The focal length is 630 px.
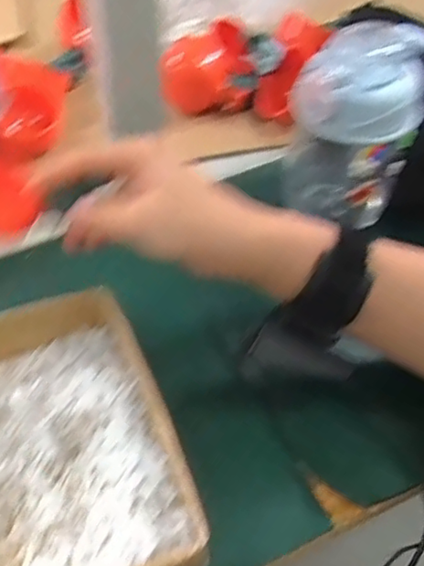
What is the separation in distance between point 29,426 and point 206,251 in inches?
6.24

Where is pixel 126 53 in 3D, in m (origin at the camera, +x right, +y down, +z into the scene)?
(-0.067, -0.172, 0.493)

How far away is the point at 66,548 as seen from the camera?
33.5 cm

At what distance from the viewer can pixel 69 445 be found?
0.382 metres

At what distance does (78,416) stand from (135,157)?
0.545 feet

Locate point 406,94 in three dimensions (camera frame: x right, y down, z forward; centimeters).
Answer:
(12.4, -11.9, 43.1)

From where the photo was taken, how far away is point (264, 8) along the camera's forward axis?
644 millimetres

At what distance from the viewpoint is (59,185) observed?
0.386 meters

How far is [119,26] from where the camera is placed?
481mm

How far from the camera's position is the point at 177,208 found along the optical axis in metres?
0.369

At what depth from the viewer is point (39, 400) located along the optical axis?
1.293ft

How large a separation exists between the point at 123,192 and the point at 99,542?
0.203 metres

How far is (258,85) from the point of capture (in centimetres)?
60.6

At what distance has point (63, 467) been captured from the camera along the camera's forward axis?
0.373m

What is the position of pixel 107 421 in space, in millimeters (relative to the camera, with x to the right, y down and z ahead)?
(-68, 89, 392)

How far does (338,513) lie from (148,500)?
4.51 inches

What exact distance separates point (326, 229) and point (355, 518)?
0.172 metres
